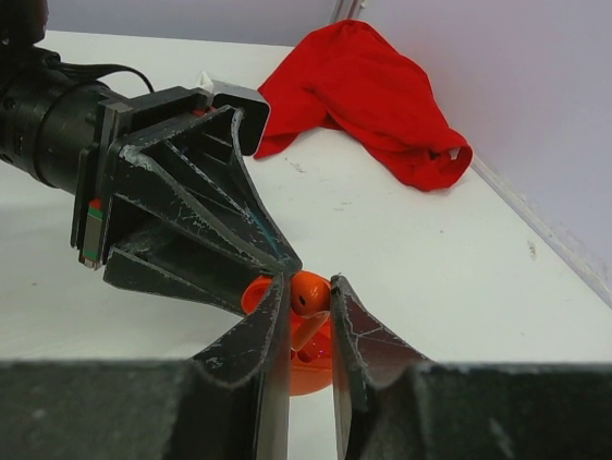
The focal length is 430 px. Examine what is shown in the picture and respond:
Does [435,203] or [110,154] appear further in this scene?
[435,203]

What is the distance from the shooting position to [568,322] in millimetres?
425

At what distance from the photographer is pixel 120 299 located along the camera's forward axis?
0.296 meters

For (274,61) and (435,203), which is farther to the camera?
(274,61)

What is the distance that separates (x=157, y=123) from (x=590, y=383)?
20.5 cm

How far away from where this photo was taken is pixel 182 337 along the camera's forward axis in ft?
0.952

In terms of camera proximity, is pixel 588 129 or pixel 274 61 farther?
pixel 274 61

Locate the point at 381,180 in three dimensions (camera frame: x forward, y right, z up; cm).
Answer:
(49.1, 8.8, 5.7)

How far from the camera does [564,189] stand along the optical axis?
48.6 centimetres

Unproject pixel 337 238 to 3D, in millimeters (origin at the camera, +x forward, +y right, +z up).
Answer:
(405, 30, -8)

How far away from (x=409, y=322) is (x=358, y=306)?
269 millimetres

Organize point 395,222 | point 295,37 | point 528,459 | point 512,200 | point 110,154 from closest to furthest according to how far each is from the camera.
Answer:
1. point 528,459
2. point 110,154
3. point 395,222
4. point 512,200
5. point 295,37

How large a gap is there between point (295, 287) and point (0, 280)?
0.240 metres

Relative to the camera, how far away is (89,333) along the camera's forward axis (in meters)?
0.274

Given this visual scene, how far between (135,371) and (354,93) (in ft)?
1.702

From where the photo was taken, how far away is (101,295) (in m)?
0.293

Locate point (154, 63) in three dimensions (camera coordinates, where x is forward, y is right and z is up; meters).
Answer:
(0.507, -0.179, 0.196)

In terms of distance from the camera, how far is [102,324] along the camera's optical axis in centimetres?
28.0

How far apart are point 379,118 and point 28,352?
0.419m

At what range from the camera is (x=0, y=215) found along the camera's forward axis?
0.311 meters

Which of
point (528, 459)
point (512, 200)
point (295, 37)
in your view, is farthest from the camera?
point (295, 37)

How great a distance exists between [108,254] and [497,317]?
1.147ft

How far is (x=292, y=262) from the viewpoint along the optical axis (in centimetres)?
17.4
